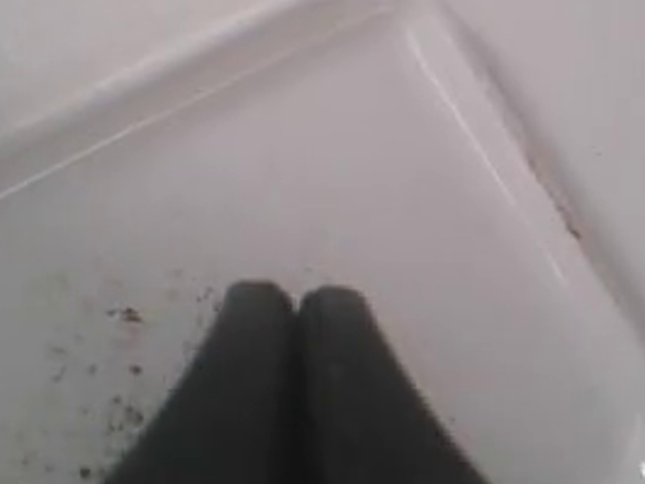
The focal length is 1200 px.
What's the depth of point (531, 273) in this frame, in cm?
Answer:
~37.6cm
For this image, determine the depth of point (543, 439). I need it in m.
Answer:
~0.369m
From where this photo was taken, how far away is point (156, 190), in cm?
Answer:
~35.8cm
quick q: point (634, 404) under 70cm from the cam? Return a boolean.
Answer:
True
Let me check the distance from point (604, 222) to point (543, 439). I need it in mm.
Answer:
~69mm
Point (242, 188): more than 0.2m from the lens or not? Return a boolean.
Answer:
True
